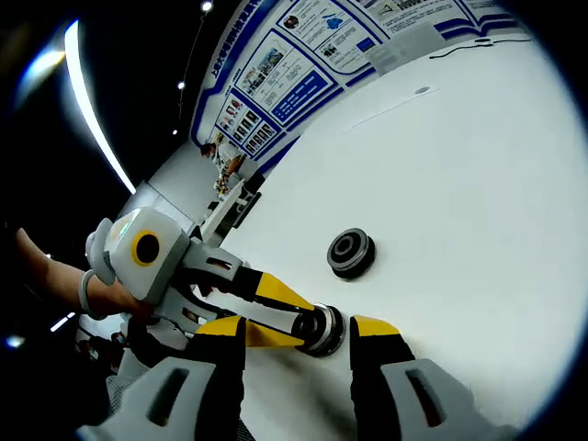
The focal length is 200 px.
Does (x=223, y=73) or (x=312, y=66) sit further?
(x=223, y=73)

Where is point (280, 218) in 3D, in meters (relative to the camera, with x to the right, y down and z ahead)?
(-0.033, -0.019, 0.379)

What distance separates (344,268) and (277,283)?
0.054 metres

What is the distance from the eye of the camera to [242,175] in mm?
2224

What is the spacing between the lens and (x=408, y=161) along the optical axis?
19.3 cm

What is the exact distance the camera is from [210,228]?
6.421 feet

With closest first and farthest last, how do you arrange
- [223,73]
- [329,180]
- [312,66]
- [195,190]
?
[329,180]
[312,66]
[223,73]
[195,190]

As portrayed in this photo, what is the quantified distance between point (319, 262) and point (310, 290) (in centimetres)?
3.4

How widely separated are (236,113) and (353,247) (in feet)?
10.616

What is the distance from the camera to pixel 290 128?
2516 millimetres

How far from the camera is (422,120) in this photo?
0.709 ft

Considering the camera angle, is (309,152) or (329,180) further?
(309,152)

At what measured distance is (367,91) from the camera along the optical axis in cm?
63.1

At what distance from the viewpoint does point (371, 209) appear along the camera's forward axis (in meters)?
0.195

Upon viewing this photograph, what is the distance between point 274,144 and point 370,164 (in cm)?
296.9

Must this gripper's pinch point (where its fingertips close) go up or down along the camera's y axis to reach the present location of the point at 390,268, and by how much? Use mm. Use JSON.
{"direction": "up", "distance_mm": 31}

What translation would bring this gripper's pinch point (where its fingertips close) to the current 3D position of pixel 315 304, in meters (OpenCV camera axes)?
(0.010, -0.003, 0.016)

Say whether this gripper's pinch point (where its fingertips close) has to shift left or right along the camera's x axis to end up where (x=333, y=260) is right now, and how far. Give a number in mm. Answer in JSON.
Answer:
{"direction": "right", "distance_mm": 27}

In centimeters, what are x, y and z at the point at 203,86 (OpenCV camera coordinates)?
(-155.2, -232.8, 229.6)

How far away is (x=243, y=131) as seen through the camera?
9.552ft

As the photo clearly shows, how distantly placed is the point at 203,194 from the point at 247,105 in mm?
2293

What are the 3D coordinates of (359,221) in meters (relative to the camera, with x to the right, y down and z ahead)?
(0.065, -0.006, 0.198)

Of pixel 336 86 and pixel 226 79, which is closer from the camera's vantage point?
pixel 336 86

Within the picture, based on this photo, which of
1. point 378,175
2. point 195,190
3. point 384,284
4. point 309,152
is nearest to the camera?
point 384,284

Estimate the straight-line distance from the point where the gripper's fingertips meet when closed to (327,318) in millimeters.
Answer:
17

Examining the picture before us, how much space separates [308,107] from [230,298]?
2.455 metres

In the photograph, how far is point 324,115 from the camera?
913 mm
